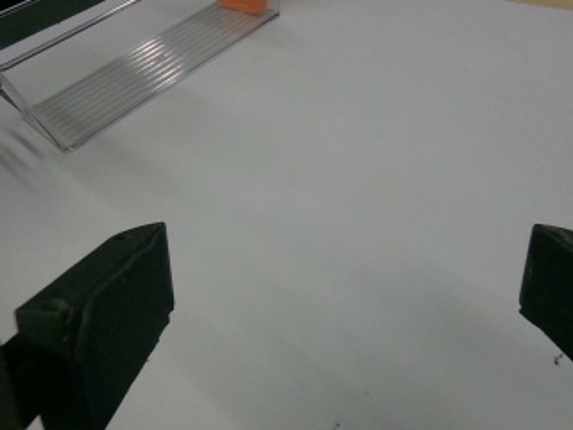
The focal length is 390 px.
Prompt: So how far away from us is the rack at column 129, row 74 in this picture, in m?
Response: ~0.372 m

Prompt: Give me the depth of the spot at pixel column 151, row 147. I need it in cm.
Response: ~29.8 cm

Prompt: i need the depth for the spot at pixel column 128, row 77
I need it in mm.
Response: ~368 mm

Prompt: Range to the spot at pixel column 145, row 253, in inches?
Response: ~3.0 in

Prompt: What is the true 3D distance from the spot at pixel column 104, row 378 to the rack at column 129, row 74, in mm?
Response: ~366 mm

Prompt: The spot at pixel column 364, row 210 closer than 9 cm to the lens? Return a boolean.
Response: false

